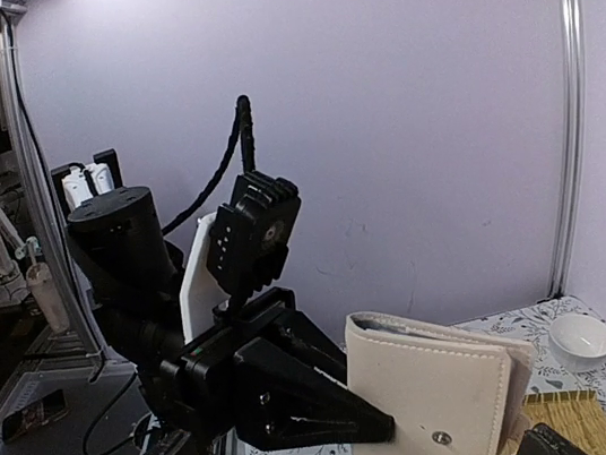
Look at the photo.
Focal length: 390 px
the wallet horizontal side vs hand: Right
the wallet forward separation from the gripper tips along the approach axis: 4.6 centimetres
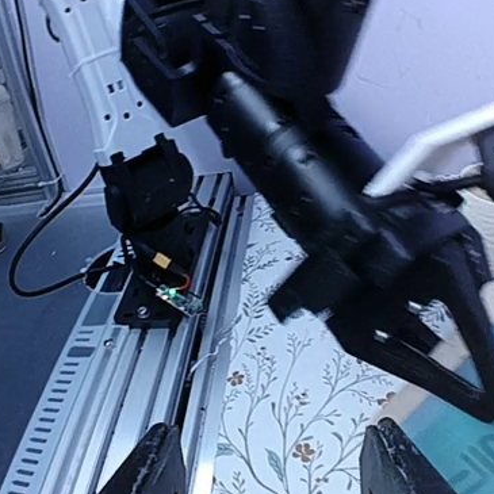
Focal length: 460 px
the teal credit card horizontal side vs hand: Right
the teal credit card forward separation from the gripper tips along the approach axis: 3.8 centimetres
